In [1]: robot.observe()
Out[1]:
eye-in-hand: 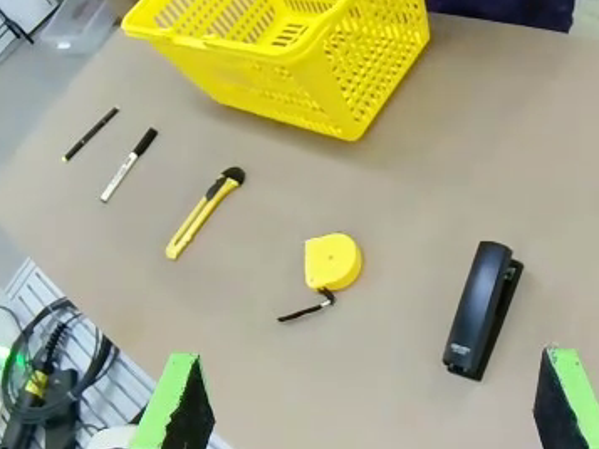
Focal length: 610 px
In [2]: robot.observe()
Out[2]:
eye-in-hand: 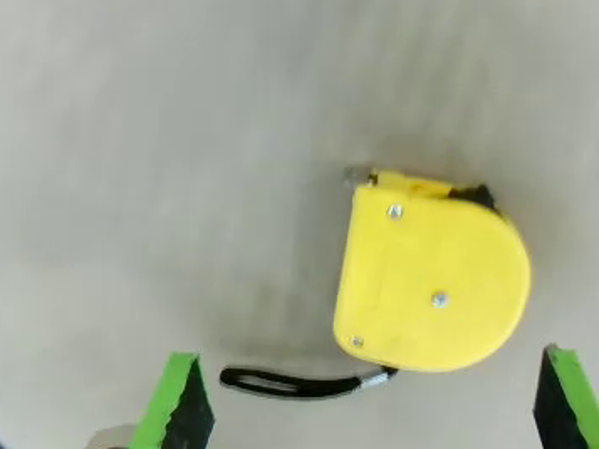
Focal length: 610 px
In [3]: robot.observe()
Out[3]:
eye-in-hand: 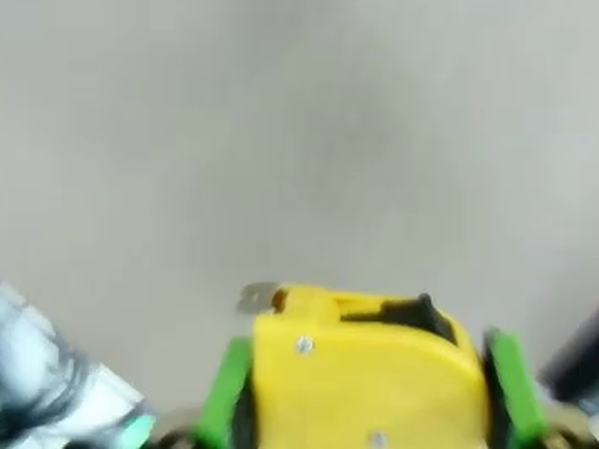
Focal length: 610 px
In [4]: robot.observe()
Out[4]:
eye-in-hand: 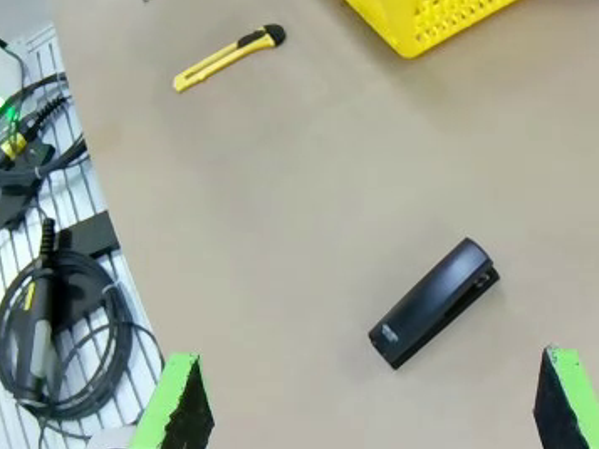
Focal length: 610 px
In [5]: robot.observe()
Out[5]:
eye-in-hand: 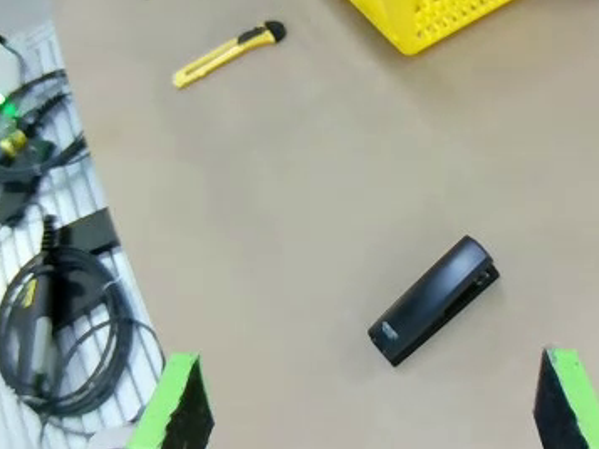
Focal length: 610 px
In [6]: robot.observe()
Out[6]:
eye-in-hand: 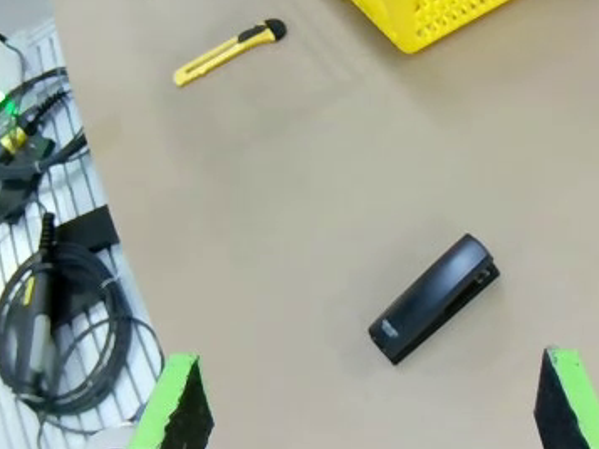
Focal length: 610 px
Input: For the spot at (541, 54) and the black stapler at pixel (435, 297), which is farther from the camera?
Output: the spot at (541, 54)
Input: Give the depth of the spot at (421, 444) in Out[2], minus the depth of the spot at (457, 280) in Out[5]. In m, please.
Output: -0.223 m
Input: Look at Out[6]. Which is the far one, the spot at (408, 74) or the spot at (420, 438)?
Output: the spot at (408, 74)
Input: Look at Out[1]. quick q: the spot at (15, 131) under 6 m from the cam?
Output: yes
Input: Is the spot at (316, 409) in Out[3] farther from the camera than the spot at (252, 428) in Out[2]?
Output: no
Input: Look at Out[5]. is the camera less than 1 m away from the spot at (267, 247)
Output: yes
